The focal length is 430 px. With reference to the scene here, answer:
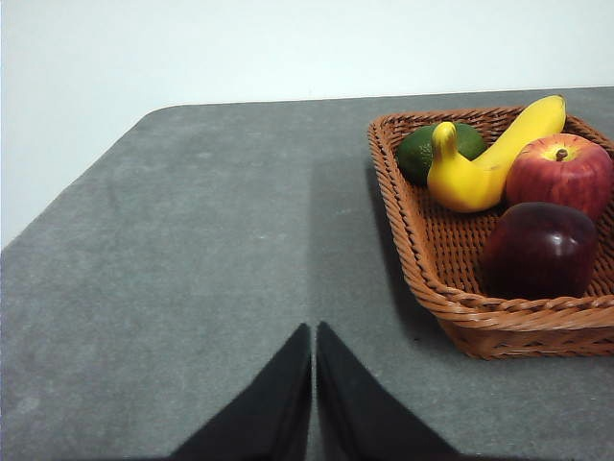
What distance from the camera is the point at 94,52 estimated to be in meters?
0.664

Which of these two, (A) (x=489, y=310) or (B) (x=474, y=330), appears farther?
(B) (x=474, y=330)

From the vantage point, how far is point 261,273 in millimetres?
334

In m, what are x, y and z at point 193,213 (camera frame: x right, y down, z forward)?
(-0.115, -0.017, 0.414)

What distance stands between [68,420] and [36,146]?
65.4 centimetres

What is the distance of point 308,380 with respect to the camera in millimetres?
105

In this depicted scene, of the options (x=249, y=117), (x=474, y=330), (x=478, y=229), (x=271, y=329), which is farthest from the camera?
(x=249, y=117)

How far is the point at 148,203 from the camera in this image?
0.435 m

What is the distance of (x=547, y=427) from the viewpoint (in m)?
0.219

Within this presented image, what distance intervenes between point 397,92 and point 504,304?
1.856 feet

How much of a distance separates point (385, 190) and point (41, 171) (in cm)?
69.7

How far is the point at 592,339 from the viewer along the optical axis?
0.768 ft

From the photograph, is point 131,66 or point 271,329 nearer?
point 271,329

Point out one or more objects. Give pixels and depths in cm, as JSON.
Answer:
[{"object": "brown wicker basket", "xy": [422, 279], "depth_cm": 22.4}, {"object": "red apple", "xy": [561, 173], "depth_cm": 29.9}, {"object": "plum", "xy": [541, 251], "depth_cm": 24.6}, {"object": "yellow banana", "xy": [480, 169], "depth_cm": 33.4}, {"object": "green avocado", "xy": [418, 152], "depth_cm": 39.1}]

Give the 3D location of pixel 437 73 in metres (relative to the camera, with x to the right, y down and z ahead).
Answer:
(0.195, -0.249, 0.690)

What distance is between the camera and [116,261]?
35.4cm

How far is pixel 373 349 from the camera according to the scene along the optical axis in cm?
26.6

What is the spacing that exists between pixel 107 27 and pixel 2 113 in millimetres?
236
